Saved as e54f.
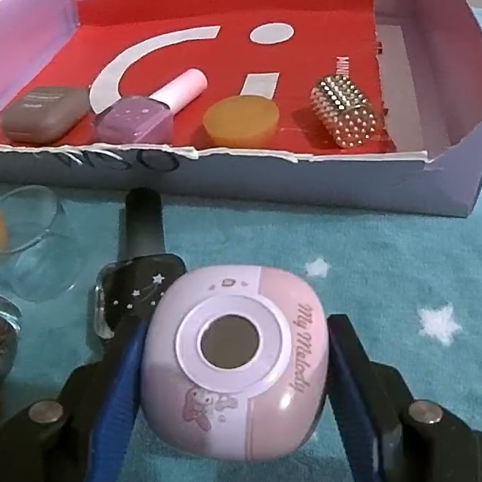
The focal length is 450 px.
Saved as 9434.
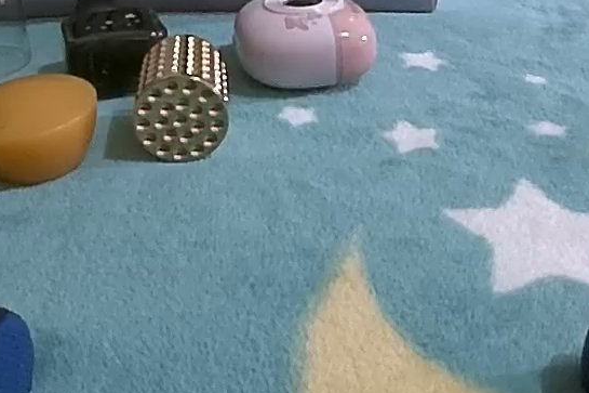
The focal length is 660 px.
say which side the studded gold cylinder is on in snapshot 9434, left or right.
Left.
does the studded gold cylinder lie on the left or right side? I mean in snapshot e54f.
Right.
